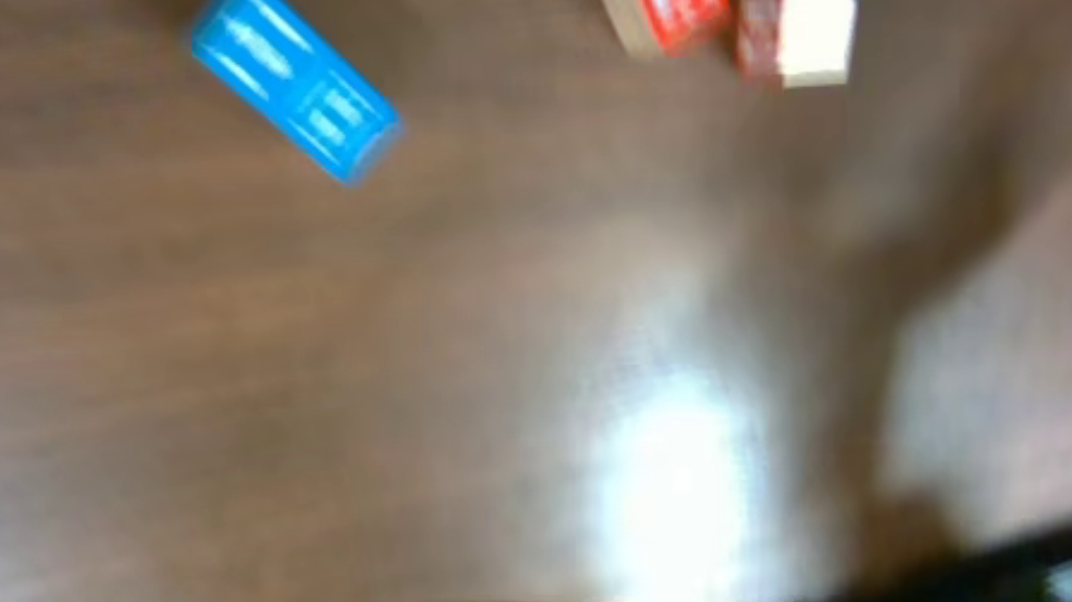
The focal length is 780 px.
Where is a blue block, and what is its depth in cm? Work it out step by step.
Location: (262, 49)
Edges: (266, 114), (327, 43)
Size in the image = sqrt((327 - 266)^2 + (114 - 43)^2) = 94 px
Real size ≈ 3.0 cm
Depth = focal length * real size / size in the image = 780 * 3.0 / 94 = 24.9 cm
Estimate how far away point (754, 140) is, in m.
0.341
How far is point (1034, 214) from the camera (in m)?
0.408
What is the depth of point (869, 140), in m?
0.359
